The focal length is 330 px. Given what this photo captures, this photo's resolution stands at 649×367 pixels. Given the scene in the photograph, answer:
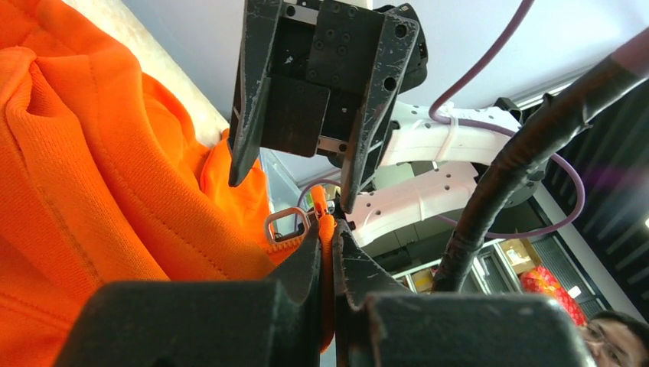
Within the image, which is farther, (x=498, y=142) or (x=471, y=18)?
(x=471, y=18)

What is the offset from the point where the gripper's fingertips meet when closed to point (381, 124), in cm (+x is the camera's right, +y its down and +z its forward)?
(3.3, -5.7, 6.1)

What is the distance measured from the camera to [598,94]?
64 mm

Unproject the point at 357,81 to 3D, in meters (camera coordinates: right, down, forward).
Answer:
(0.018, -0.067, 0.218)

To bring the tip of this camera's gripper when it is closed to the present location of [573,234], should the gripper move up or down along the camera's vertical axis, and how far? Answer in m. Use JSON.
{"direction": "down", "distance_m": 0.591}

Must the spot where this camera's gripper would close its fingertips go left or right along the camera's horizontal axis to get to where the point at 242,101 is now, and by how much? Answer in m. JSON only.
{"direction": "left", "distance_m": 0.047}

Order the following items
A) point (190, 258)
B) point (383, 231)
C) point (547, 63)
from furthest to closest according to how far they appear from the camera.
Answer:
point (547, 63)
point (383, 231)
point (190, 258)

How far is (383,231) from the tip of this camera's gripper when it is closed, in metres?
0.346

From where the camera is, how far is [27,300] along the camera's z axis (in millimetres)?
175

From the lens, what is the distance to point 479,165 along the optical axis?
1.501 ft

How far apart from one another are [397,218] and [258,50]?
0.345 m

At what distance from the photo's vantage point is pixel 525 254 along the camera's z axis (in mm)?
3746

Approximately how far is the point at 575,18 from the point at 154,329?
36.30 inches

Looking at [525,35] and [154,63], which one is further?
[525,35]

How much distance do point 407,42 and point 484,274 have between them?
4169 millimetres

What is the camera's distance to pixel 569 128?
69 mm

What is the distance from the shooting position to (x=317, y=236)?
0.395 ft

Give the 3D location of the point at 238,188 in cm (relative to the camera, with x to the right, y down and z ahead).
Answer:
(-13.5, 0.7, 48.7)

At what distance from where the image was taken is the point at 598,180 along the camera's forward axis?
11.623 feet

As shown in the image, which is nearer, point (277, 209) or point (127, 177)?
point (127, 177)

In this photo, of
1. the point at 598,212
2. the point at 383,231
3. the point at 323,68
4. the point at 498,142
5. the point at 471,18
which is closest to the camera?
the point at 323,68

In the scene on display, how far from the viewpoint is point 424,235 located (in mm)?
4840

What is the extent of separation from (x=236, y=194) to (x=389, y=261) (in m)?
4.284

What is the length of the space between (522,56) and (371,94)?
2.385ft

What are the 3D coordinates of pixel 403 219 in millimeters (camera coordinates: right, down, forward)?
(106, 52, 478)

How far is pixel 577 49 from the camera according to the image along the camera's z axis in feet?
2.493

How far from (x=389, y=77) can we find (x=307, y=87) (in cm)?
5.5
